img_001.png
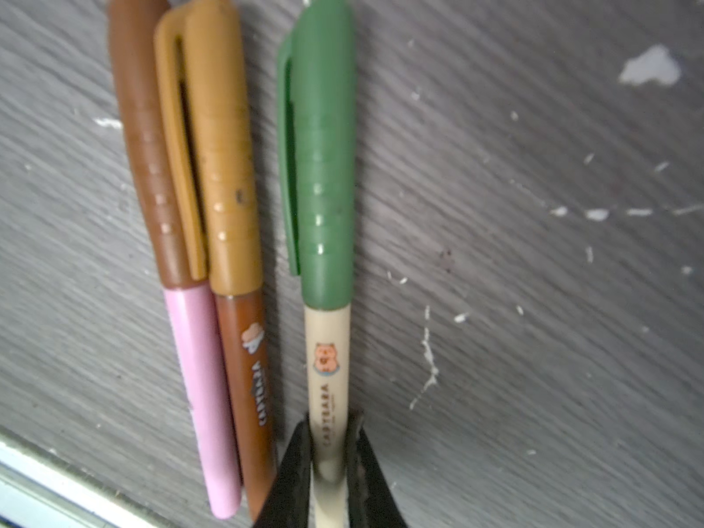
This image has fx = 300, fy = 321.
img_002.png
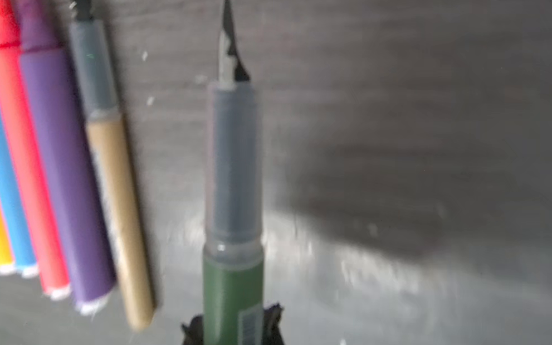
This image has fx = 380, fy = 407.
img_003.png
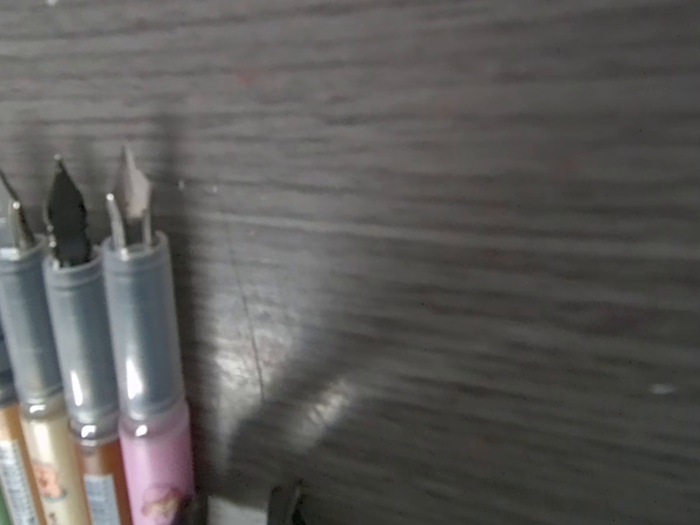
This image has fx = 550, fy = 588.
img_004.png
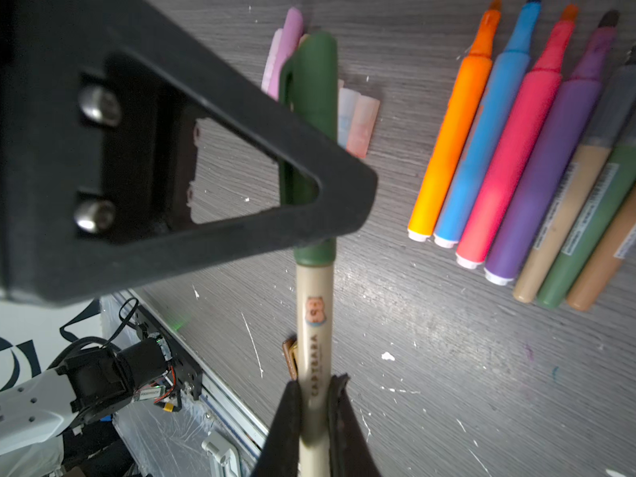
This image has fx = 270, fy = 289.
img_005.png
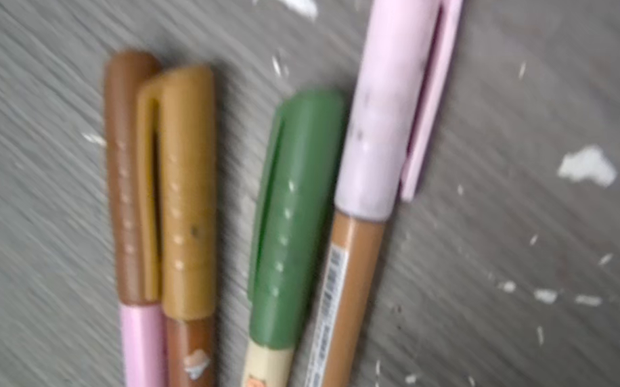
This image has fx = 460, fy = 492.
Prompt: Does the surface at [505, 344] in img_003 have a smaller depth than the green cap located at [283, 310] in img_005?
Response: yes

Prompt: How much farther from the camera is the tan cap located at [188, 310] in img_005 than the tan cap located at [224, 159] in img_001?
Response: 2.2 inches

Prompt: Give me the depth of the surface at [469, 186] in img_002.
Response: 3.9 inches

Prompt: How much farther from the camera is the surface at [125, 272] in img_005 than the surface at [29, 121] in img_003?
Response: 1.5 inches

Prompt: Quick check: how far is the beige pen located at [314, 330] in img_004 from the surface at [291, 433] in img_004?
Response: 1.0 inches

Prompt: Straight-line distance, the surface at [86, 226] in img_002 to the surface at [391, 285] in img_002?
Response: 4.2 inches

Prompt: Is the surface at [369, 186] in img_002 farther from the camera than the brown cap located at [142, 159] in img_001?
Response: yes

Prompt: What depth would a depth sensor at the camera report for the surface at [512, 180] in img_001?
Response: 2.9 inches

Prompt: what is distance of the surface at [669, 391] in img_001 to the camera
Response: 3.4 inches

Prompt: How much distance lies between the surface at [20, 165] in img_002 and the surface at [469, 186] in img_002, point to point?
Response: 5.8 inches

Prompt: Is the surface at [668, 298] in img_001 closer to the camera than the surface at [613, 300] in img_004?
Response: yes

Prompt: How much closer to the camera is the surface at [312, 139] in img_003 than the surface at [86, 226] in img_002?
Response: 2.5 inches

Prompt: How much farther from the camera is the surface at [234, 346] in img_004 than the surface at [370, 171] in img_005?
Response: 9.9 inches

